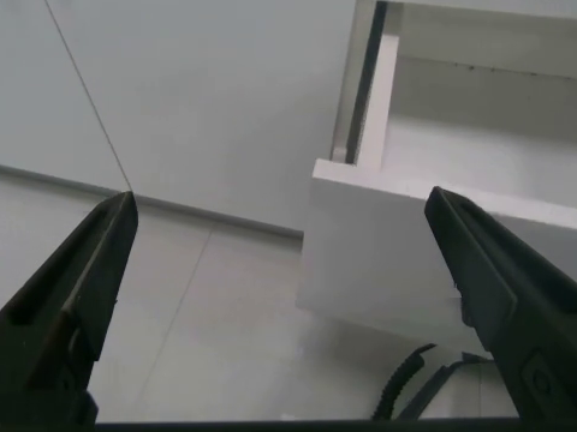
Estimate, in the real 3D scene, the distance from the spot at (505, 271) to the spot at (39, 37). Round it. 64 cm
How far into the scene is the spot at (394, 268), counting from the camera? Round it. 32 cm
For the log: distance between the spot at (565, 107) and the spot at (230, 311)? Round it. 62 cm
Find the distance between the spot at (565, 107) and the camera. Round it. 57 cm
From the camera, how far is the spot at (141, 288)? Round it. 76 cm
The spot at (505, 271): less than 6 cm from camera? (Y/N) N
